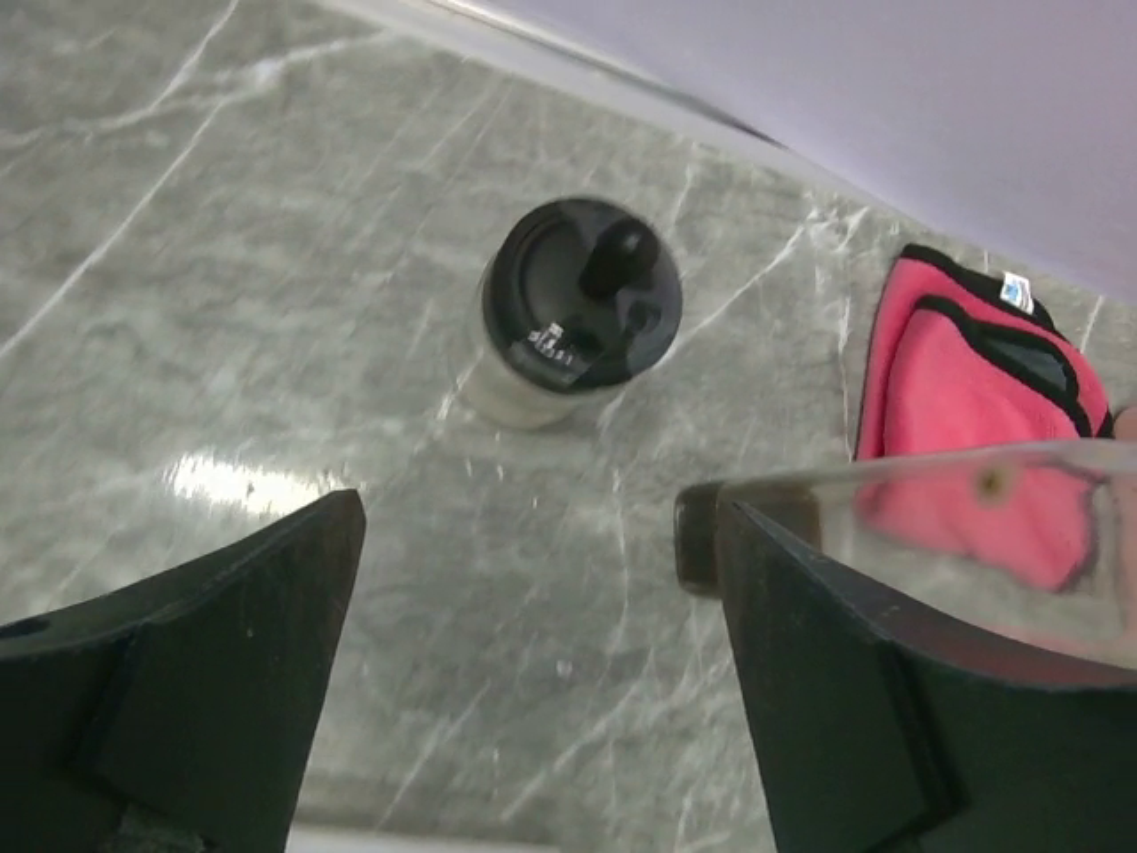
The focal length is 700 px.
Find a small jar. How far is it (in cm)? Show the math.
Pixel: (581, 294)
Endpoints: (480, 303), (677, 327)
Span in the image = √((677 - 480)² + (327 - 303)²) = 198 px
True span ≈ 6.3 cm
Distance from the camera = focal length · true span / span in the image = 700 · 6.3 / 198 = 22.3 cm
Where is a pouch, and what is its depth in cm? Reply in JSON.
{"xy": [960, 382], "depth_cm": 36.3}
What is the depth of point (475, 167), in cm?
32.8
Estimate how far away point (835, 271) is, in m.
0.378
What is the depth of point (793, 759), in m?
0.099
